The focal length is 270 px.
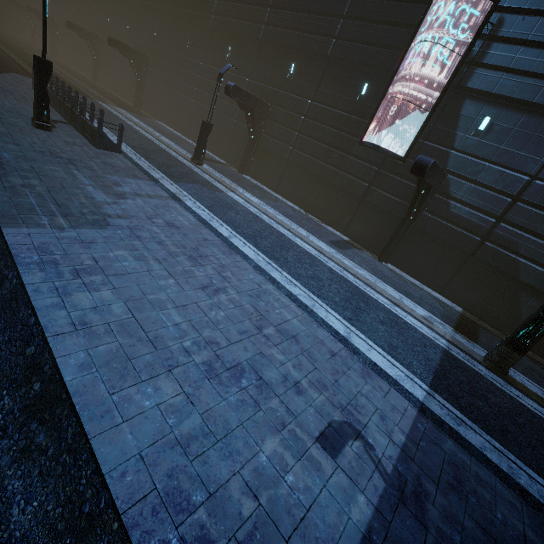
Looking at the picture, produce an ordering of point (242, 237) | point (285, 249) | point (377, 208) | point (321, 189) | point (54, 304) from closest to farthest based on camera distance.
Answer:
point (54, 304) < point (242, 237) < point (285, 249) < point (377, 208) < point (321, 189)

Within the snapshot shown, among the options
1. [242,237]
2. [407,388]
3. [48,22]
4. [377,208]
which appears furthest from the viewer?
[48,22]

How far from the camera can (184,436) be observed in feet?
11.1

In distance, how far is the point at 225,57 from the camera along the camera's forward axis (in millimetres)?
20953

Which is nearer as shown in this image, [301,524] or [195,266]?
[301,524]

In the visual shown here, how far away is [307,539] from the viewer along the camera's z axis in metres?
3.00

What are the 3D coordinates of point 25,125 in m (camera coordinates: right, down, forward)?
(-9.77, -5.80, 10.76)

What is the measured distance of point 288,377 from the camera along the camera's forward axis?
491cm

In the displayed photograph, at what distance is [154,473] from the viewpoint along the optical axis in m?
2.96

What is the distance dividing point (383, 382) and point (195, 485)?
434cm

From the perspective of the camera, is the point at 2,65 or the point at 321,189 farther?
the point at 2,65

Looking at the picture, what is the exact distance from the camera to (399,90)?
13.8 m

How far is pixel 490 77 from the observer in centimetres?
1141

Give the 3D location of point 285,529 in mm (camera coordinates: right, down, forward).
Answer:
(145, 2836, 2990)

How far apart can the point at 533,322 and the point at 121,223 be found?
12103mm

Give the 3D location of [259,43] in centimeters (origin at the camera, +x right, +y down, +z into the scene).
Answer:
(-85, -1578, 1881)

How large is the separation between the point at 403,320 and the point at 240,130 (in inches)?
714

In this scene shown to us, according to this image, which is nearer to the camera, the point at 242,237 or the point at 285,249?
the point at 242,237

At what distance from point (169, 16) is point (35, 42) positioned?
45.2 meters

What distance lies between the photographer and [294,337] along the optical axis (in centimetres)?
599

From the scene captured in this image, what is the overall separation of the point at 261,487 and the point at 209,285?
4.11 meters

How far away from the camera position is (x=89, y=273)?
5.18m

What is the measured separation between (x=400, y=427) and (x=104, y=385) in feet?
16.2
